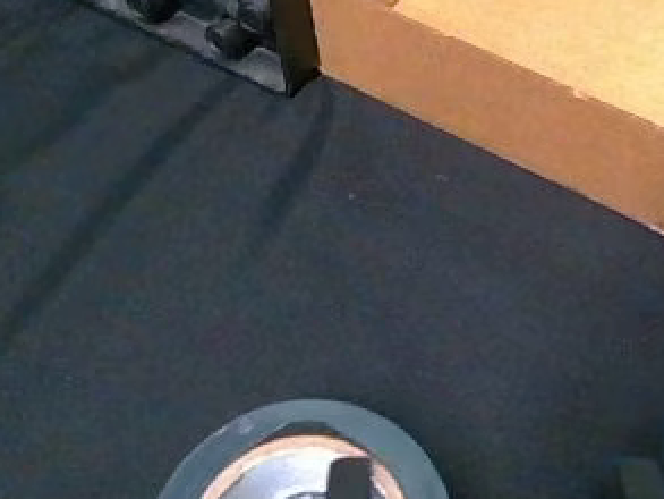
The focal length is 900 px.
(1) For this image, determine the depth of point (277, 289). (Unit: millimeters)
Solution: 232 millimeters.
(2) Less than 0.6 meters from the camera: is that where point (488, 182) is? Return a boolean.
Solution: True
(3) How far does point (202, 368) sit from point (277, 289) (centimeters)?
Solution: 2.7 centimeters.
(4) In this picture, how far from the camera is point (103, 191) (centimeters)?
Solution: 25.6 centimeters.
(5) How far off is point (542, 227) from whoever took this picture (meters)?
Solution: 0.233 meters.
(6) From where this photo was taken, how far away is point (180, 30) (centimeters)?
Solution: 28.4 centimeters.
